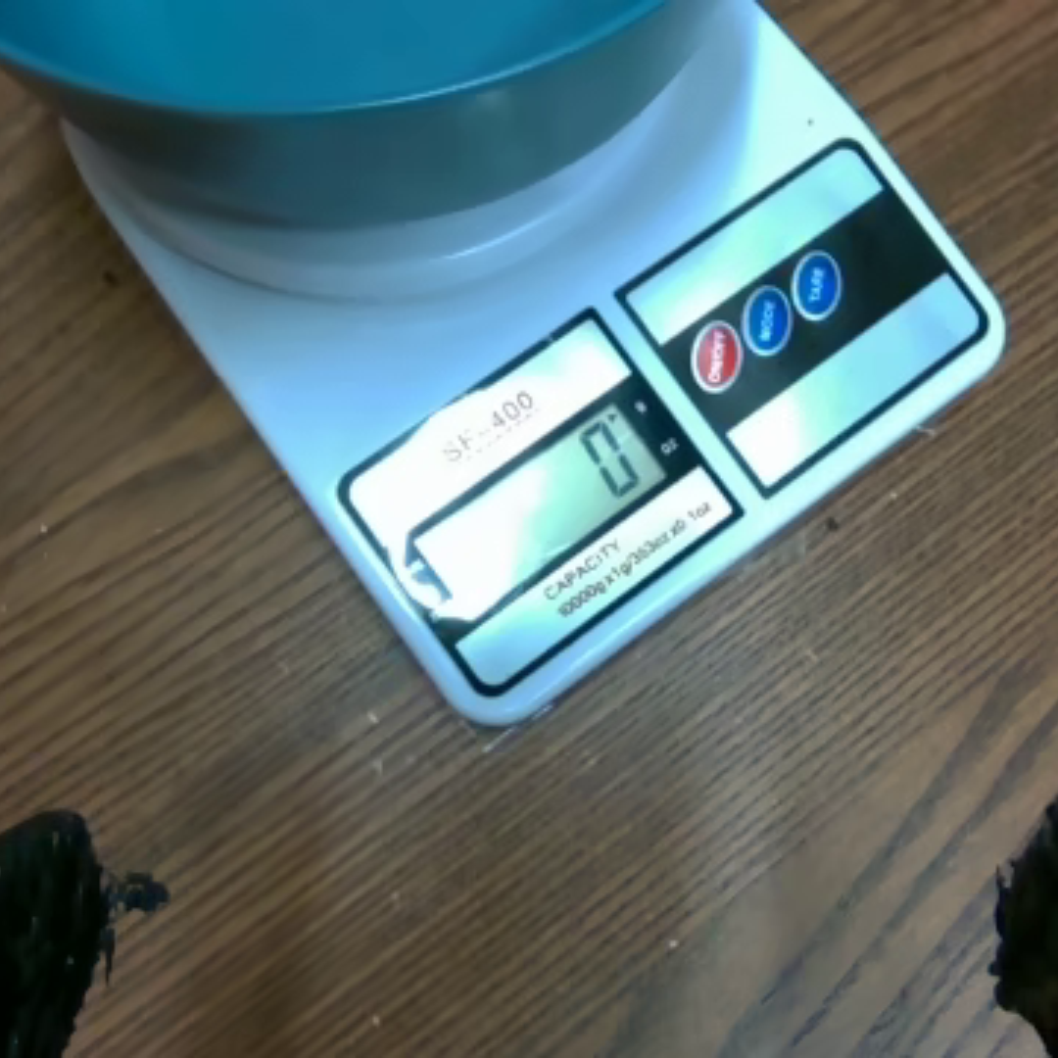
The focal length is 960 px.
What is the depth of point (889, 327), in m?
0.21
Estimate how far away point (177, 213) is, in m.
0.20
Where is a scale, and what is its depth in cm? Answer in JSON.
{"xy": [565, 380], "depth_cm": 20.5}
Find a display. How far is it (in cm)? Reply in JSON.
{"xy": [592, 471], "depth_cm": 20.3}
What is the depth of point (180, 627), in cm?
21.2
